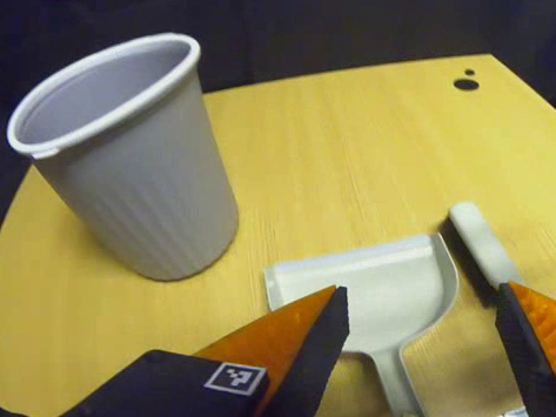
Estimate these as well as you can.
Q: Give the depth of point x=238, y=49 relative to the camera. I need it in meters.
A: ~0.511m.
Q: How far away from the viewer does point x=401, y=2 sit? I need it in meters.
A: ~0.440m.
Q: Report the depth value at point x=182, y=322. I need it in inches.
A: ~12.1in.
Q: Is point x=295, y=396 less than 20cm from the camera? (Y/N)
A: Y.
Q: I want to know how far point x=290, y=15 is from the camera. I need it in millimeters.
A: ~465mm.
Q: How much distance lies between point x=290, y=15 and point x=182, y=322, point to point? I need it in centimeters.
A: ~45.2cm.
